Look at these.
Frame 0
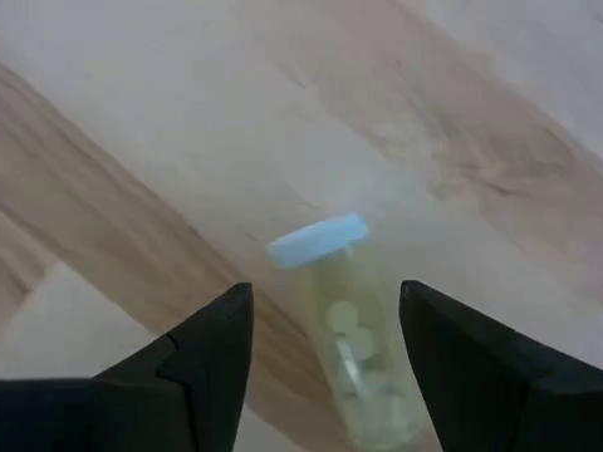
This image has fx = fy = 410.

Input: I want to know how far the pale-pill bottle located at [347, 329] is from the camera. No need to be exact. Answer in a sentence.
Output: The camera is separated from the pale-pill bottle located at [347, 329] by 128 millimeters.
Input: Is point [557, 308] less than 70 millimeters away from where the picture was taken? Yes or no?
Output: No
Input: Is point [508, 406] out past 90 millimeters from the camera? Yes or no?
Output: No
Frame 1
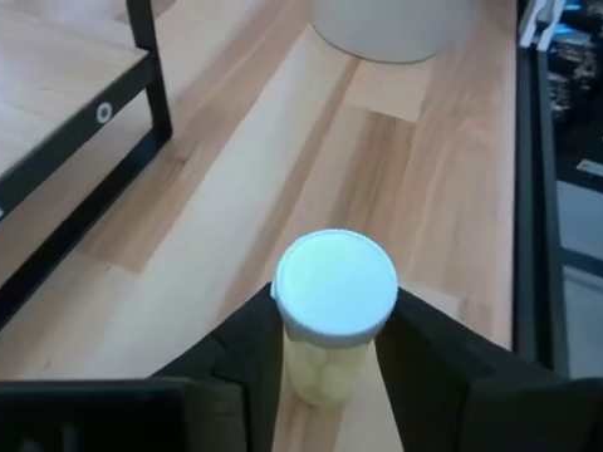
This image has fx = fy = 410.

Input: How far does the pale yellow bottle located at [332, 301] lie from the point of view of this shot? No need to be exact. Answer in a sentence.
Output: In this image, the depth of the pale yellow bottle located at [332, 301] is roughly 85 millimeters.
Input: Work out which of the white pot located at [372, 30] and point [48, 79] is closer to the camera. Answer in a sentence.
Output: Of the white pot located at [372, 30] and point [48, 79], the camera is closer to point [48, 79].
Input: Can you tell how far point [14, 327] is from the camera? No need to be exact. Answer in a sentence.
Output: In this image, the depth of point [14, 327] is roughly 134 millimeters.
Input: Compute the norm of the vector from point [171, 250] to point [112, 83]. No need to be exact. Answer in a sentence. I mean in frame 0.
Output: Measured in 3D, the distance from point [171, 250] to point [112, 83] is 56 millimeters.
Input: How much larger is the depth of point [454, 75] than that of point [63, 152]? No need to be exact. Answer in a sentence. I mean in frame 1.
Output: With point [63, 152] set to zero depth, point [454, 75] sits at 123 millimeters.
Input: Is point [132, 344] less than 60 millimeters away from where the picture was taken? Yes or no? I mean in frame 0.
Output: No
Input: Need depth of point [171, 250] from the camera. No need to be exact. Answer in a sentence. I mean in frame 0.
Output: Point [171, 250] lies at roughly 125 millimeters from the camera.
